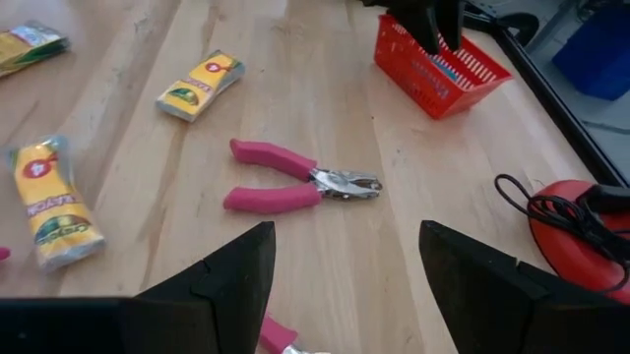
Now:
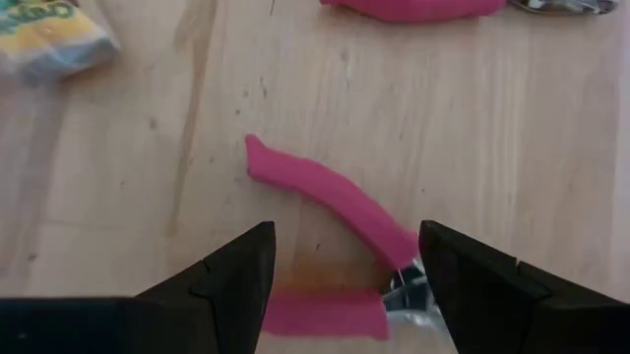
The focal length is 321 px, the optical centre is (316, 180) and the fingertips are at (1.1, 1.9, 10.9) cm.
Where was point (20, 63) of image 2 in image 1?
[48, 258]
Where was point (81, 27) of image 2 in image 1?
[90, 235]
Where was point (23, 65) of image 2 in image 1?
[49, 259]
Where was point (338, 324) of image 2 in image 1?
out of view
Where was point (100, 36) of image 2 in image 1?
[100, 239]
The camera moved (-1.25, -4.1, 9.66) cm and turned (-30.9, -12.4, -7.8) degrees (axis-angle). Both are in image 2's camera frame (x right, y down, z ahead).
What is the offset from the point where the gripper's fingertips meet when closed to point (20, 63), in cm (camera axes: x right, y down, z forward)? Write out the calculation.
Same point in image 1: (48, 258)
Lens distortion: small
Without the rotation = (48, 258) rotated by (30.9, 12.4, 7.8) degrees = (145, 52)
Parallax in x = 145 − 20 = 125 px
Pixels from centre = 145 − 316 = -171 px
Depth = (focal length × move right − pixels from centre × move ahead) / parallax = (321 × (-1.25) − (-171) × 9.66) / 125 = (-401.25 − (-1651.86)) / 125 = 1250.61 / 125 = 10.0 cm
Right of the camera ≈ -9.4 cm
Down from the camera ≈ -3.7 cm
Offset = (right, down, depth) − fingertips = (-9.4, -3.7, 10.0) − (1.1, 1.9, 10.9) = (-10.5, -5.6, -0.9) cm
Would closing now pinch that exact spot? no
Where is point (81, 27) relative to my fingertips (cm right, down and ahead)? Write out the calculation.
Same point in image 1: (90, 235)
Lens distortion: small
Without the rotation = (90, 235) rotated by (30.9, 12.4, 7.8) degrees = (176, 33)
Parallax in x = 176 − 81 = 95 px
Pixels from centre = 176 − 316 = -140 px
Depth = (focal length × move right − pixels from centre × move ahead) / parallax = (321 × (-1.25) − (-140) × 9.66) / 95 = (-401.25 − (-1352.4)) / 95 = 951.15 / 95 = 10.0 cm
Right of the camera = (x − centre x) × depth / focal length = (81 − 316) × 10.0 / 321 = -7.3 cm
Down from the camera = (y − centre y) × depth / focal length = (27 − 180) × 10.0 / 321 = -4.8 cm
Offset = (right, down, depth) − fingertips = (-7.3, -4.8, 10.0) − (1.1, 1.9, 10.9) = (-8.4, -6.7, -0.9) cm
Would closing now pinch that exact spot? no
